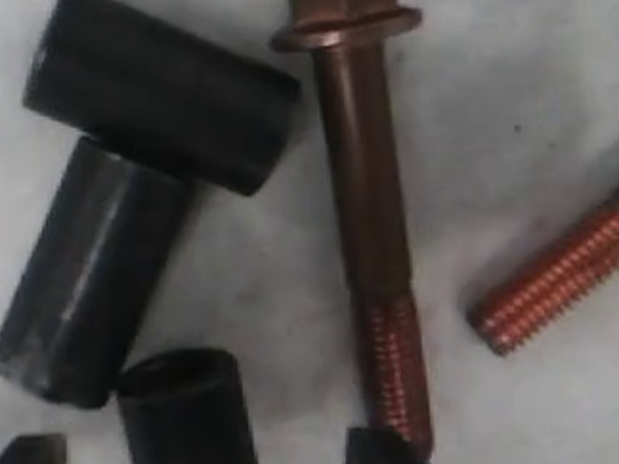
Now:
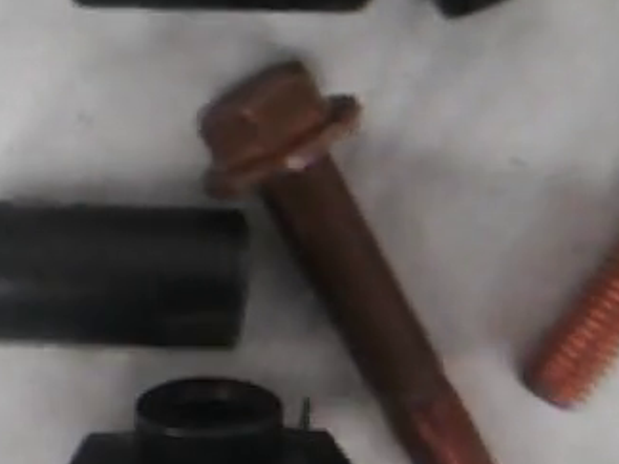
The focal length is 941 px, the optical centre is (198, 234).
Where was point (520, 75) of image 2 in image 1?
[540, 55]
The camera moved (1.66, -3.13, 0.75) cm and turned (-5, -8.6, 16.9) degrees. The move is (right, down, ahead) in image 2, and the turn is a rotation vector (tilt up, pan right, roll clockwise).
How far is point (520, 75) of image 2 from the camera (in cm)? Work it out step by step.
In image 1: (540, 55)
Lens distortion: small
Without the rotation = (540, 55) rotated by (5, 8.6, -16.9) degrees = (632, -169)
Shift in y = -169 - 75 = -244 px
Pixels from centre = -169 - 234 = -403 px
Depth = (focal length · move down - pixels from centre · move ahead) / shift = (941 · (-3.13) - (-403) · 0.75) / (-244) = (-2945.33 - (-302.25)) / (-244) = -2643.08 / (-244) = 10.8 cm
